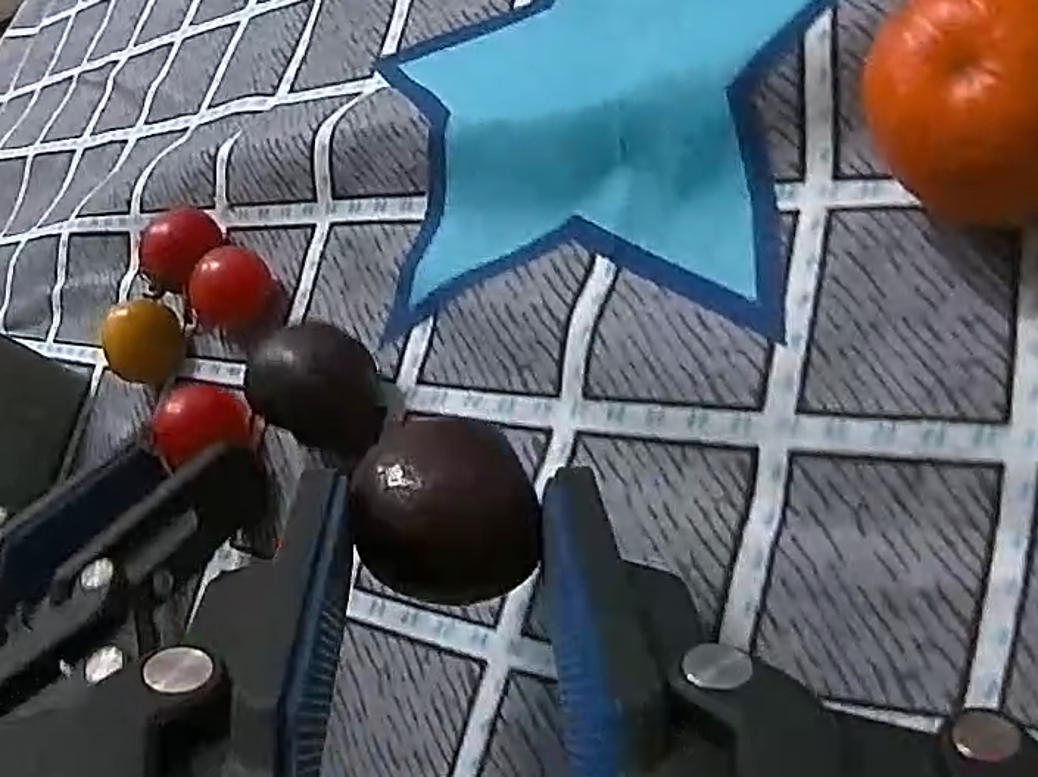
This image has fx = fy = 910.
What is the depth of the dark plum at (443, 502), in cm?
12.9
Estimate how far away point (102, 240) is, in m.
0.28
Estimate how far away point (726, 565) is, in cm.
12.9
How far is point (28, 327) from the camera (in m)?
0.29
